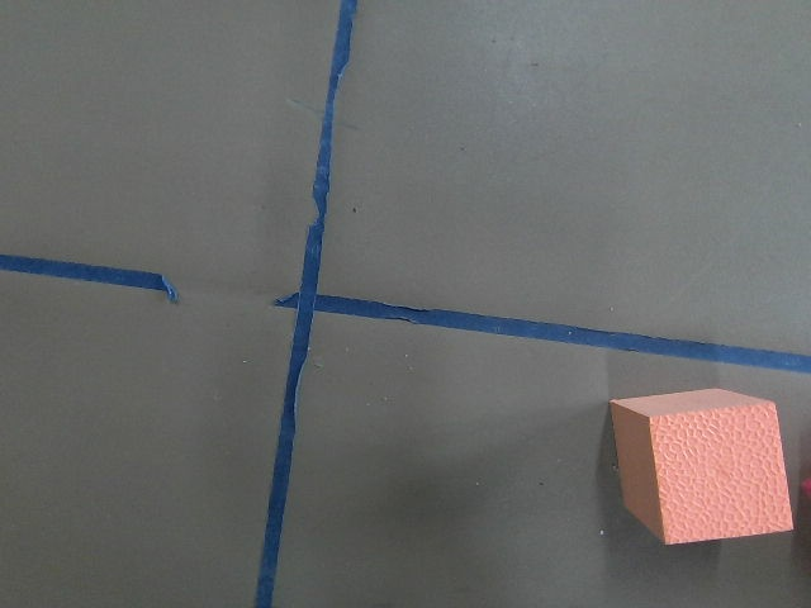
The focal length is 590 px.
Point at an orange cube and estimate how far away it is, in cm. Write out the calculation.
Location: (700, 452)
Edges: (619, 474), (782, 456)
Apparent size = √((782 - 619)² + (474 - 456)²) = 164 px
Actual size ≈ 8.0 cm
Depth = focal length × actual size / apparent size = 590 × 8.0 / 164 = 28.8 cm
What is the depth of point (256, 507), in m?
0.344
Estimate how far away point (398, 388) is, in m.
0.342
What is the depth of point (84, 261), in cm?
35.5
